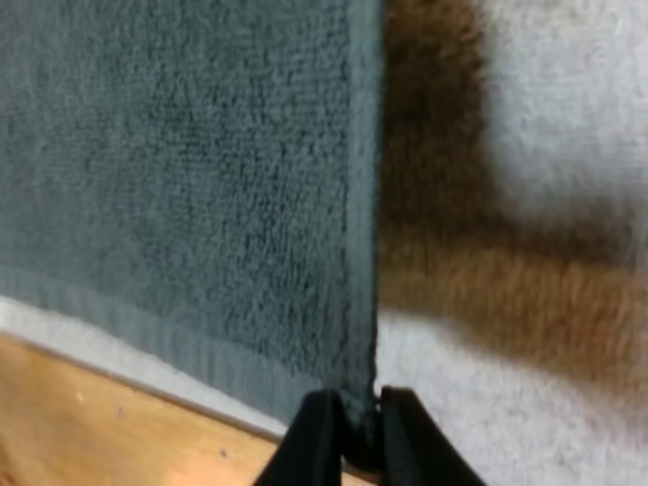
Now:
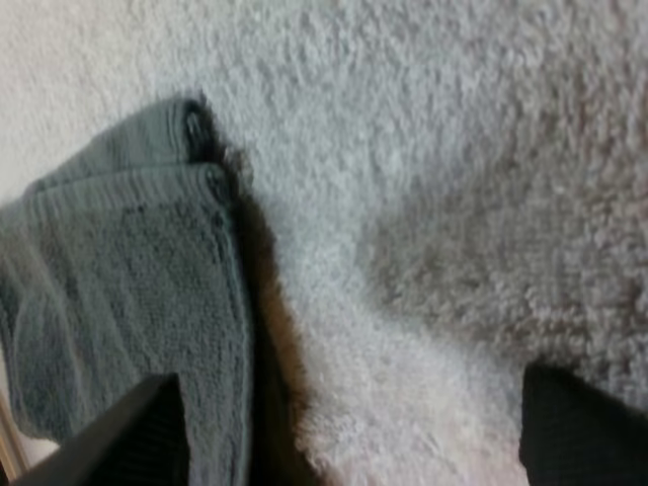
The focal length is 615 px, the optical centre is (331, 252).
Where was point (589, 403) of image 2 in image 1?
on the gripper
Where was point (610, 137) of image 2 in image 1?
out of view
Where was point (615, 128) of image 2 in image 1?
out of view
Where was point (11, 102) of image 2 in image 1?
out of view
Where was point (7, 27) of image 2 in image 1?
out of view
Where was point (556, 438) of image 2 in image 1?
on the gripper
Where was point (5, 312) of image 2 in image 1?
out of view
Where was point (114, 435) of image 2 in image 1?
on the gripper
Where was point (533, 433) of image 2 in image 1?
on the gripper
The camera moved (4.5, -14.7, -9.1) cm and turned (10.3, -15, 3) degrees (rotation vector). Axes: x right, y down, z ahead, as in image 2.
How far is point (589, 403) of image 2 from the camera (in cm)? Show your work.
In image 1: it moves with the camera, so can't triangulate
Depth by eye ≈ 7.5 cm
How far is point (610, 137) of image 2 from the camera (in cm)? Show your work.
In image 1: out of view, so can't triangulate
Depth by eye ≈ 10.2 cm
